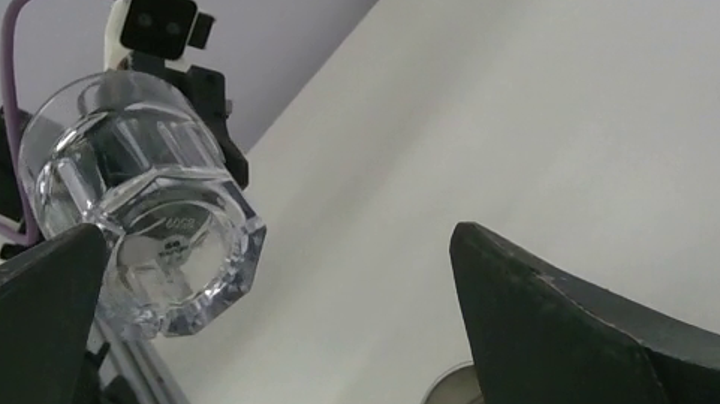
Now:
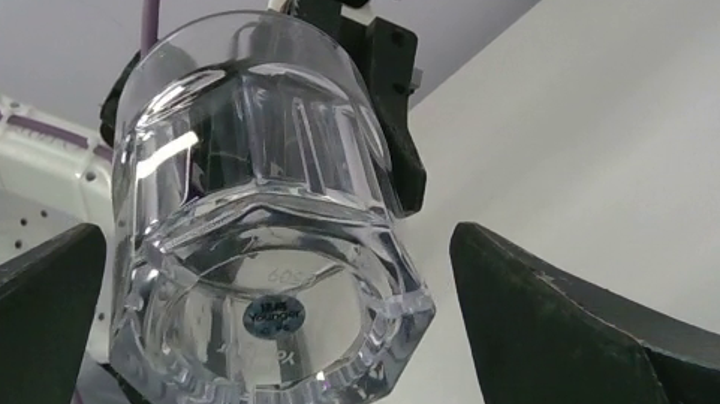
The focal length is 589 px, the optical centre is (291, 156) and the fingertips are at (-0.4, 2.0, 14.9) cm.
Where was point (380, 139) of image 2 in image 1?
[215, 143]
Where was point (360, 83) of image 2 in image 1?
[193, 109]
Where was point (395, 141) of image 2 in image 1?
[224, 146]
